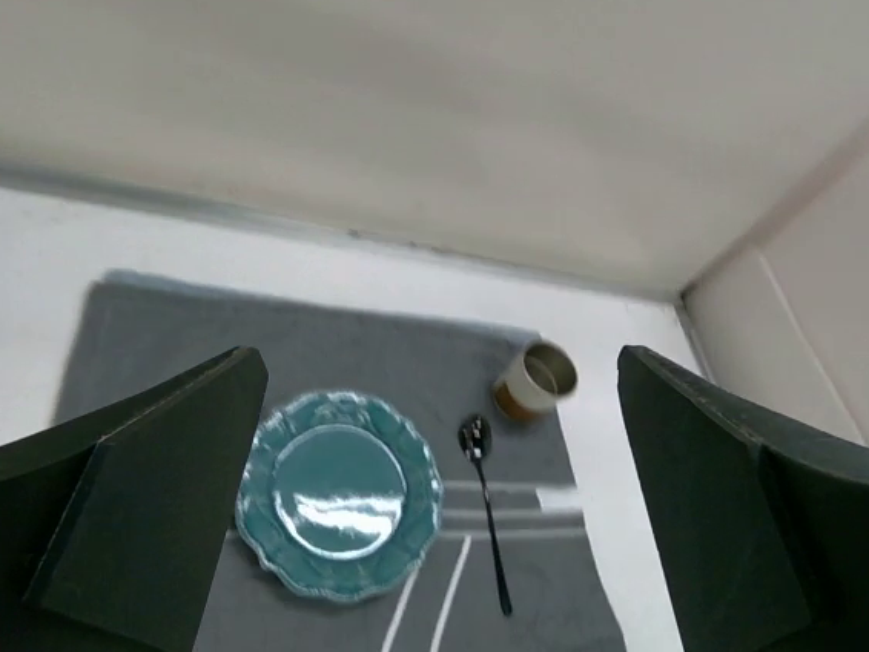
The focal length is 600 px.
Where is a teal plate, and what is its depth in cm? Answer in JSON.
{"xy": [338, 507], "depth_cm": 57.5}
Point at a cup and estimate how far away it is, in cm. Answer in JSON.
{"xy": [539, 376], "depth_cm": 73.8}
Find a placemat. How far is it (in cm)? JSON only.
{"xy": [151, 329], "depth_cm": 59.3}
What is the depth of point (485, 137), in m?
0.717
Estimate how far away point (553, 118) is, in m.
0.710
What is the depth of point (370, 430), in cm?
63.5
